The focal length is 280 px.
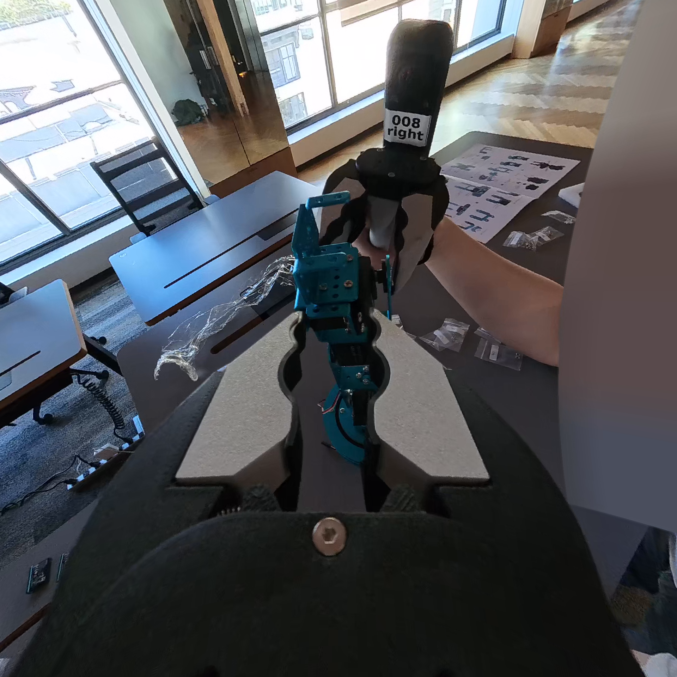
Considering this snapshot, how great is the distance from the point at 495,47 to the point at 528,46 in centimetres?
64.6

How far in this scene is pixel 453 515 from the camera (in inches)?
2.22

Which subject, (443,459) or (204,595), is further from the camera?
(443,459)

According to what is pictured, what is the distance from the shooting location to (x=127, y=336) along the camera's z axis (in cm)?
221.7

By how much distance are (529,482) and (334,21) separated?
184.57 inches

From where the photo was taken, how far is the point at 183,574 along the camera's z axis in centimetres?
4.6

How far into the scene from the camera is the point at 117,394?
1905 millimetres

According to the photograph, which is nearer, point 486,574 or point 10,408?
point 486,574

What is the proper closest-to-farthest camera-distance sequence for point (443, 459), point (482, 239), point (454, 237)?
point (443, 459) < point (454, 237) < point (482, 239)

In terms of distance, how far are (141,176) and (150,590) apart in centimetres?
253.3

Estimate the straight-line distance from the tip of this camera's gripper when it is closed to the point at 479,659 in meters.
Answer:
0.130

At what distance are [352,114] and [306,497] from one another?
14.327ft

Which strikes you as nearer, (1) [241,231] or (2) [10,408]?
(2) [10,408]

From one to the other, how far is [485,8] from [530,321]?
6.726 meters

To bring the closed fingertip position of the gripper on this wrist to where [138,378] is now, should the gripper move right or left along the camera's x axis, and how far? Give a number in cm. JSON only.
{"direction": "left", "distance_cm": 37.6}

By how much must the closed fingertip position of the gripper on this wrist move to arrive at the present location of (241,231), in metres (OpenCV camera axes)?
(-0.546, -0.590, 1.445)

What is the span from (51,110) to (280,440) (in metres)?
3.581

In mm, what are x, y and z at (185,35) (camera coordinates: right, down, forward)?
(-1086, -2151, 2014)

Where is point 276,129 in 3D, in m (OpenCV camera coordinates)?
(-0.590, -2.007, 2.723)

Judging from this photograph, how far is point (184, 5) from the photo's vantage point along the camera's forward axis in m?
1.932

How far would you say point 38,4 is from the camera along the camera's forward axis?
1.943 m

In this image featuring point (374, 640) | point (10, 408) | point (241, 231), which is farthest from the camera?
point (241, 231)

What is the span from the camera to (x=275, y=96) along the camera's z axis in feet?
8.430

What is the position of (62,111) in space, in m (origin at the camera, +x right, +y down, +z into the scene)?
(-2.192, -1.803, 2.257)

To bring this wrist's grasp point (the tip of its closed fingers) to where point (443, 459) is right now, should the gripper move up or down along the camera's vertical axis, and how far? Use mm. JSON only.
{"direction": "down", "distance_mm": 43}

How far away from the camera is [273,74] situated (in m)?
3.049

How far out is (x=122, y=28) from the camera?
1835 millimetres
